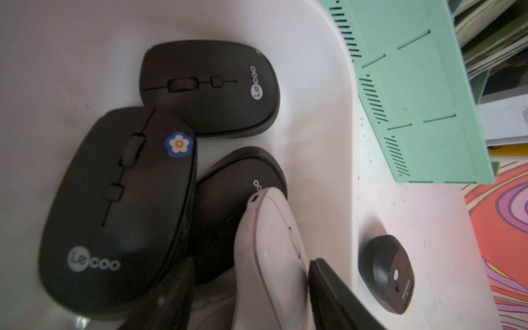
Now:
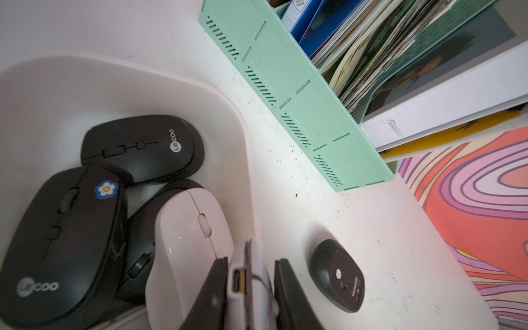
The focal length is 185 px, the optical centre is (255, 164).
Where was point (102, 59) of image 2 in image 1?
out of view
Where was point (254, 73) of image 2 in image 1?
[343, 11]
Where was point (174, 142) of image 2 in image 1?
[255, 85]
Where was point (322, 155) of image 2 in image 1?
[398, 136]
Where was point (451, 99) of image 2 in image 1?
out of view
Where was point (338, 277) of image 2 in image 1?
[395, 278]
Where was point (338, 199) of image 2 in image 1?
[396, 190]
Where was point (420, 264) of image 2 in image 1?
[454, 271]
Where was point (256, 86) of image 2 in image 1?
[341, 31]
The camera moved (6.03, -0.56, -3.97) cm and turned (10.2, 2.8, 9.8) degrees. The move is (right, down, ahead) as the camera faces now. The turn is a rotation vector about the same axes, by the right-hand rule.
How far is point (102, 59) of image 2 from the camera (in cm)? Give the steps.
Match in image 1: out of view, so can't triangulate
Depth by eye ~ 14.8 cm
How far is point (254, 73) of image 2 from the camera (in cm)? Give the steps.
Match in image 1: (343, 11)
Lens distortion: small, but non-square pixels can throw off triangulation
Depth by eye ~ 26.4 cm
